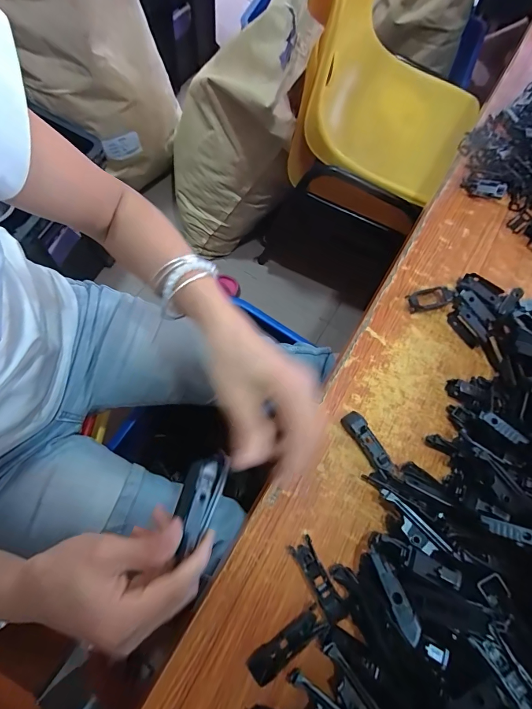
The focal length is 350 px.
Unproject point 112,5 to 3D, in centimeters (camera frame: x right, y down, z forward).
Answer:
(-28.0, -63.8, 63.5)

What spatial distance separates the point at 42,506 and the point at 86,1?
79.7 cm

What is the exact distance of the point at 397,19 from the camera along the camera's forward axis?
797mm

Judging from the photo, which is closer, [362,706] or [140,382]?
[362,706]

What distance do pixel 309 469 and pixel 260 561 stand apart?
8.9 cm

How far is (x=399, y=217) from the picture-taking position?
681mm

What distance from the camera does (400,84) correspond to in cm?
68.5

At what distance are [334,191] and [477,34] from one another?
2.576ft

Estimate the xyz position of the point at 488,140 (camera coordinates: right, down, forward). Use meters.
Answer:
(0.294, -0.283, 0.460)

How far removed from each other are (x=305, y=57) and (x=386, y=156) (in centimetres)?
29.7

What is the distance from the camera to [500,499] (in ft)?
0.973

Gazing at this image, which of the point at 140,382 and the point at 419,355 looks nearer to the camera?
the point at 419,355

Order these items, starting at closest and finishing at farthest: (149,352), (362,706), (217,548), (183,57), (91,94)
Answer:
(362,706)
(217,548)
(149,352)
(91,94)
(183,57)

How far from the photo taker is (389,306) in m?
0.385

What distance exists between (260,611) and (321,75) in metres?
0.687

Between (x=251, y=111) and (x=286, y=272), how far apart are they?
0.468 meters

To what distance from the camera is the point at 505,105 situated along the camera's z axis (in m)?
0.477

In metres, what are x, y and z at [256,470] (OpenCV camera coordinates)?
(-0.017, 0.219, 0.653)

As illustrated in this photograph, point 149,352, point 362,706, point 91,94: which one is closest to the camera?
point 362,706

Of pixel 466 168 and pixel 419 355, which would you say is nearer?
pixel 419 355

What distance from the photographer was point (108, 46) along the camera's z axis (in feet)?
2.183

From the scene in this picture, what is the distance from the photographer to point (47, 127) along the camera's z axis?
10.47 inches

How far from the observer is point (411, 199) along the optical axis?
2.133 ft
